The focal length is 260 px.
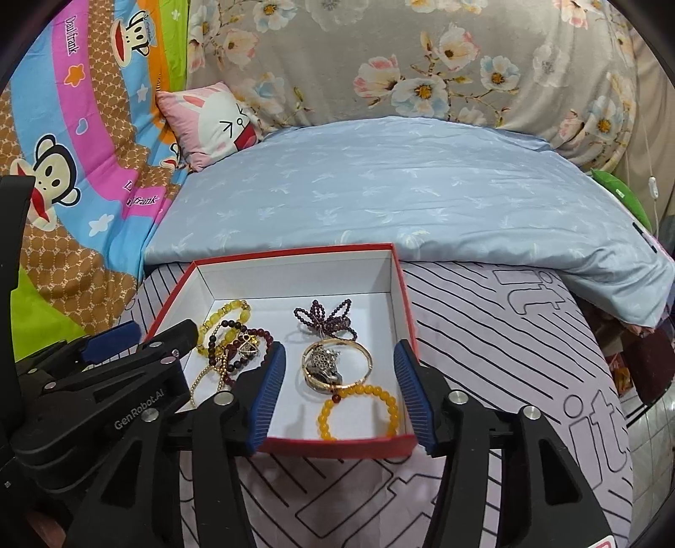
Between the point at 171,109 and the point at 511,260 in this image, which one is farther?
the point at 171,109

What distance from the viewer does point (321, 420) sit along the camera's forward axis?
0.188 m

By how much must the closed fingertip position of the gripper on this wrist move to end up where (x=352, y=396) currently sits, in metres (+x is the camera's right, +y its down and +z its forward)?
(0.010, 0.057, 0.074)

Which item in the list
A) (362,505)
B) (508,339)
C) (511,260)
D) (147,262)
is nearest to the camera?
(362,505)

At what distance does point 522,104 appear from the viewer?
24.98 inches

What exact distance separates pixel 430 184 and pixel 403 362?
0.415 m

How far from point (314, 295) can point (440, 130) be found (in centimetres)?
81.5

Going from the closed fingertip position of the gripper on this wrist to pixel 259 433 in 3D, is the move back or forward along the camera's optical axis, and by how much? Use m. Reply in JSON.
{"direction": "back", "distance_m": 0.059}

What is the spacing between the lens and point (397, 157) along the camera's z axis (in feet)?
1.850

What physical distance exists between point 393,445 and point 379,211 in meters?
0.307

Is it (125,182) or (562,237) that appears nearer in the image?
(562,237)

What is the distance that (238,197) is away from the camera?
0.465 metres

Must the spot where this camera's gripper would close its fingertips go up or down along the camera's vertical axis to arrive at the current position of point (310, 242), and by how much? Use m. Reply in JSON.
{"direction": "up", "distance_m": 0.088}

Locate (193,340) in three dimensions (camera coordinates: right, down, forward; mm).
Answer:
(-91, 35, 142)

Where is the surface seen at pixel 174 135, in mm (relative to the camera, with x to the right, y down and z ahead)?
(-555, -502, 650)

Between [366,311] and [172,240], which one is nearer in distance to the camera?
[366,311]

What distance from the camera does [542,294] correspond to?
0.256m

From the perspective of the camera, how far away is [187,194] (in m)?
0.546

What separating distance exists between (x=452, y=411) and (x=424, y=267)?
258 millimetres

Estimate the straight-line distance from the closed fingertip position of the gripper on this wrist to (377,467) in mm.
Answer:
106

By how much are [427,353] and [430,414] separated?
163mm

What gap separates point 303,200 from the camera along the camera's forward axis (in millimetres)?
417

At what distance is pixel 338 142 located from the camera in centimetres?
71.9

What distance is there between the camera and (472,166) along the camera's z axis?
0.514 metres

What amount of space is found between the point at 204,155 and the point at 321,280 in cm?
73.2

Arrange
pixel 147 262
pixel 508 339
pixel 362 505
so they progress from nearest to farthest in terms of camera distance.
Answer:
pixel 362 505 < pixel 508 339 < pixel 147 262

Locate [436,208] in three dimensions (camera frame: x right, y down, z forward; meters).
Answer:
(0.144, -0.111, 0.357)
